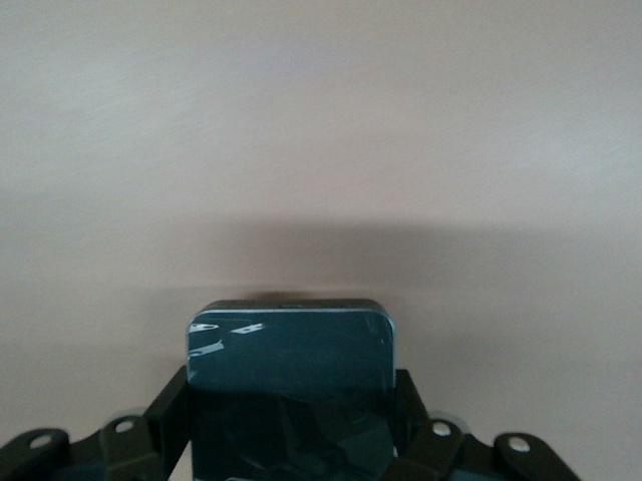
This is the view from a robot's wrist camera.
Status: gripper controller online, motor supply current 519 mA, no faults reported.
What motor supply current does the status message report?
The reported motor supply current is 519 mA.
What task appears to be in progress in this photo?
The gripper appears to be grasping or holding a dark, glossy device.
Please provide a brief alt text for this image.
Black gripper around a phone-like object, pale surface beyond
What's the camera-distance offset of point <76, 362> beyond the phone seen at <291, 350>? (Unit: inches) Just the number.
1.8
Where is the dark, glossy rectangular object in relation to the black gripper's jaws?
Between the two jaws
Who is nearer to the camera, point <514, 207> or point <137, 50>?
point <137, 50>
